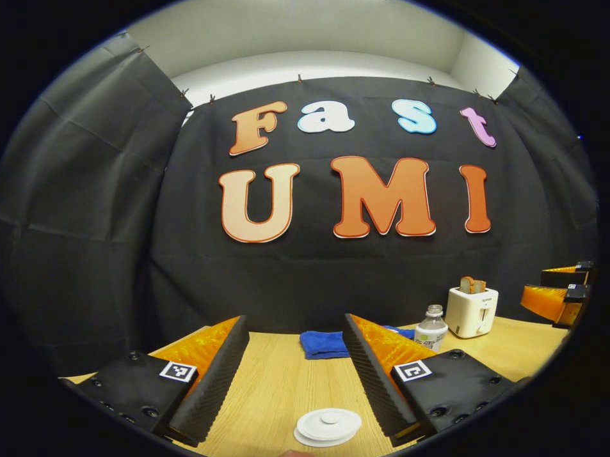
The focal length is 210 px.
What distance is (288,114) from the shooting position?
77.6 cm

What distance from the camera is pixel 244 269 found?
2.310 feet

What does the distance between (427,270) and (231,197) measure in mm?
786

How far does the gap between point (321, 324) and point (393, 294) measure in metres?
0.278

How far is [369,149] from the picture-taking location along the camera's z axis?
0.705 metres

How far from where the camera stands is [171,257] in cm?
70.8

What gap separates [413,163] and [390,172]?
0.361ft

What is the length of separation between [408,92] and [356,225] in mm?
858

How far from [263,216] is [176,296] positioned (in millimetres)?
528

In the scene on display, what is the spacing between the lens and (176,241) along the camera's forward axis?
0.719 metres

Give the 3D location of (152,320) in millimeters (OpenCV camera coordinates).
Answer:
(-625, 434, 588)

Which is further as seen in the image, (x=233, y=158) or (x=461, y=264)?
(x=233, y=158)

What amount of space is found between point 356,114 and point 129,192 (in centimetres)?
97.3

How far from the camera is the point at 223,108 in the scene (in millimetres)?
831

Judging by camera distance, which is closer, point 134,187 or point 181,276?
point 134,187

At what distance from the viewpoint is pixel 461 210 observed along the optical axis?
62.5 cm

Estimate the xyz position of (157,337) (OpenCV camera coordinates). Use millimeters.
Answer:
(-621, 532, 580)

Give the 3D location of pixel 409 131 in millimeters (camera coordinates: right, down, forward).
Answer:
(448, -463, 691)

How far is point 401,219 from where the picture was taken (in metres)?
0.649

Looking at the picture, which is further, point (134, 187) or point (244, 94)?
point (244, 94)

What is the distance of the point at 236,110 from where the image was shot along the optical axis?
817 millimetres
